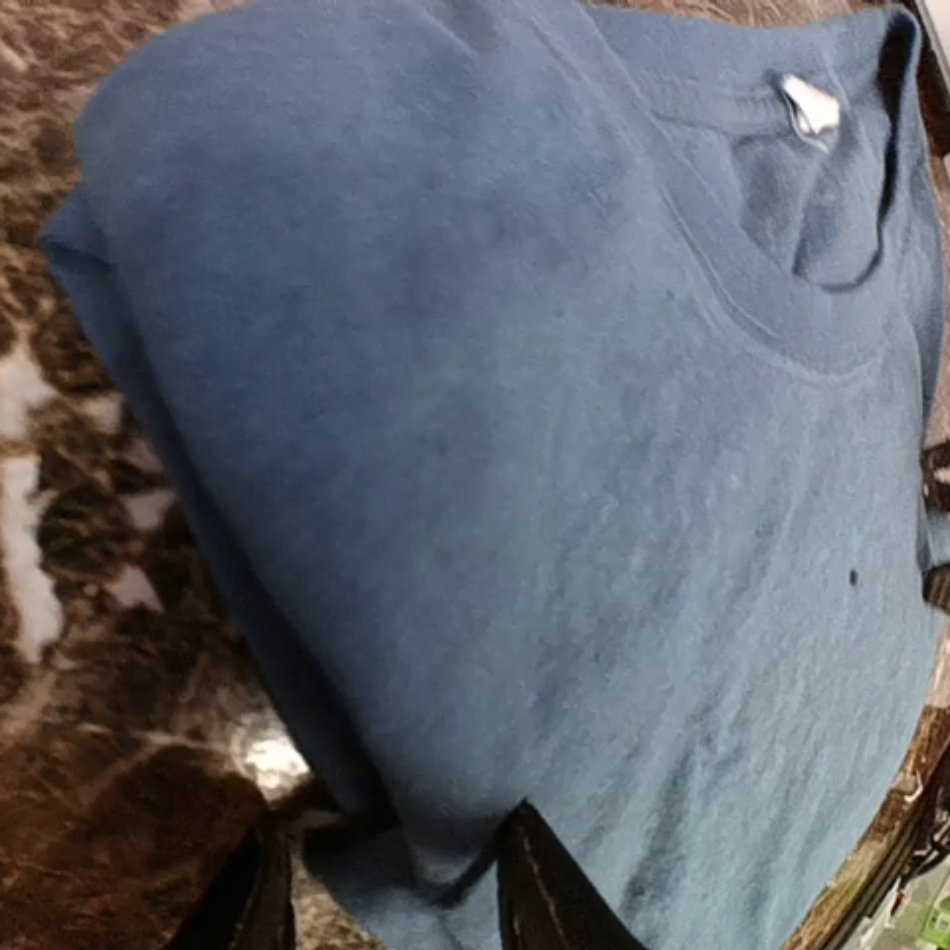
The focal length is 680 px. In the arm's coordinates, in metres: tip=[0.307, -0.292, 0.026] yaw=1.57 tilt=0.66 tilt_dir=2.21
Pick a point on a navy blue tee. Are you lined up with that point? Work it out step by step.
Navy blue tee: pixel (513, 335)
Spot straight below the gripper: (397, 837)
Error right in the image ≈ 0.019 m
Error up in the image ≈ 0.074 m
Image right, in the arm's axes = (cos(yaw), sin(yaw)) = (cos(1.57), sin(1.57)) = (0.001, 1.000)
Image up, in the arm's axes = (-sin(yaw), cos(yaw)) = (-1.000, 0.001)
Move = error right × image right + error up × image up = 0.019 × (0.001, 1.000) + 0.074 × (-1.000, 0.001) = (-0.074, 0.019) m
New position = tip + move = (0.307, -0.292) + (-0.074, 0.019) = (0.233, -0.273) m
Distance to move = √((-0.074)² + 0.019²) = 0.076 m
Lined up (within 0.02 m)? 0.076 ≥ 0.02, so no
